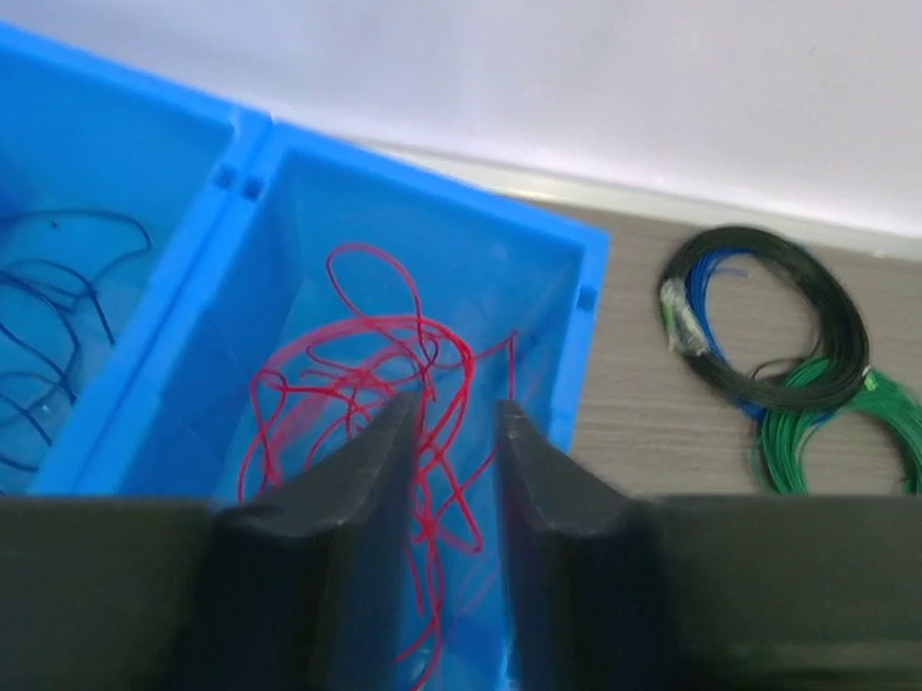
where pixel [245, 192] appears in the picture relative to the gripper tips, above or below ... above
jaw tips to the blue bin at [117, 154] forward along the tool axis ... 150 millimeters
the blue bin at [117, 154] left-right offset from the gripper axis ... 158 millimeters to the left
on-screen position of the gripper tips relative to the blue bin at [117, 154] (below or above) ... below
